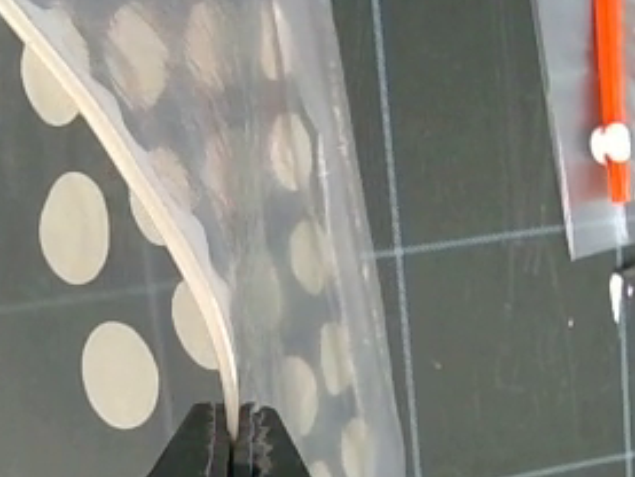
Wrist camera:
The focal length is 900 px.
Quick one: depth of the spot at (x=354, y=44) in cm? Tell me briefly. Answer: Maybe 37 centimetres.
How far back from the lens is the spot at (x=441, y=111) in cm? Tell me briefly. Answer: Depth: 38 centimetres.
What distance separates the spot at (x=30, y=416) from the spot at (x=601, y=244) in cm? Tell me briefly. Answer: Around 25 centimetres, point to point.
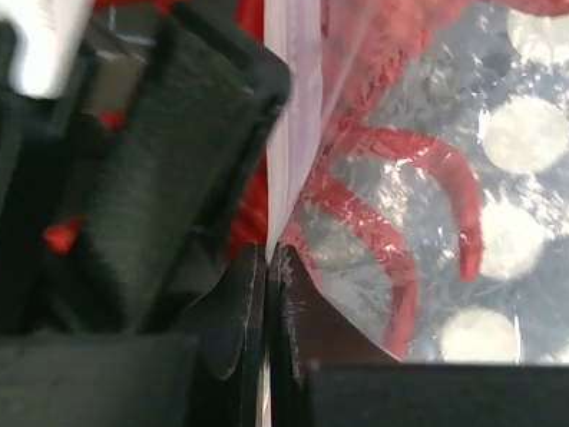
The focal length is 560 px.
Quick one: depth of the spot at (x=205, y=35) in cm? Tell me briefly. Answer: Maybe 9 centimetres.
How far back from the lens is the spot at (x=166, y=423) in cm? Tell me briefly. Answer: Depth: 3 centimetres.
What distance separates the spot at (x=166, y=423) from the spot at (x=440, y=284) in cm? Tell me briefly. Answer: Around 22 centimetres, point to point.
